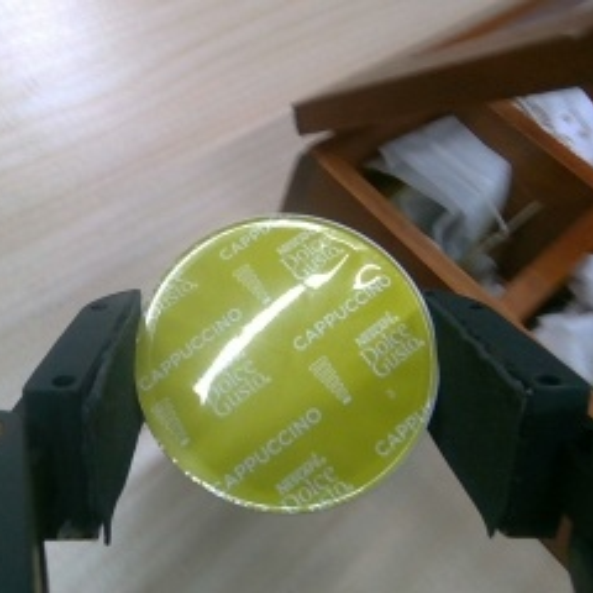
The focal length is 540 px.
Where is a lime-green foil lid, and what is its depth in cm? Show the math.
Location: (285, 359)
Opposite edges: (182, 259), (392, 469)
Size in pixels = √((392 − 182)² + (469 − 259)²) = 297 px
True size ≈ 4.5 cm
Distance = focal length × true size ÷ size in pixels = 540 × 4.5 ÷ 297 = 8.2 cm
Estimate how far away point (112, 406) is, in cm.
7.6
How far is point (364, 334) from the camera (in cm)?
8.1
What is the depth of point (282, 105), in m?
0.229
